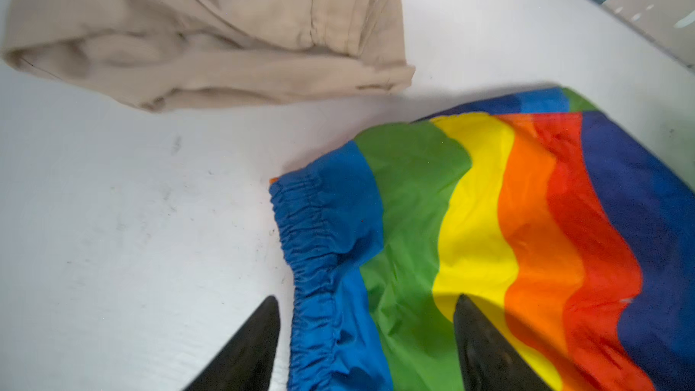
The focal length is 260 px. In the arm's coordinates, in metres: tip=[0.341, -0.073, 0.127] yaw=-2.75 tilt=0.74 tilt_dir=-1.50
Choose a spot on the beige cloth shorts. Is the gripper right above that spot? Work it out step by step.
Beige cloth shorts: at (171, 23)
Where the gripper would land: (334, 278)
Offset right in the picture: about -0.111 m
Offset up in the picture: about 0.153 m
Picture right, in the arm's axes = (cos(yaw), sin(yaw)) = (cos(-2.75), sin(-2.75)) = (-0.924, -0.382)
Picture up, in the arm's axes = (-sin(yaw), cos(yaw)) = (0.382, -0.924)
Move = offset right * picture right + offset up * picture up = -0.111 * (-0.924, -0.382) + 0.153 * (0.382, -0.924) = (0.161, -0.099) m
Goal = tip + move = (0.341, -0.073) + (0.161, -0.099) = (0.502, -0.172) m
Length of the move = sqrt(0.161^2 + (-0.099)^2) = 0.189 m
Lined up (within 0.02 m)? 0.189 >= 0.02, so no
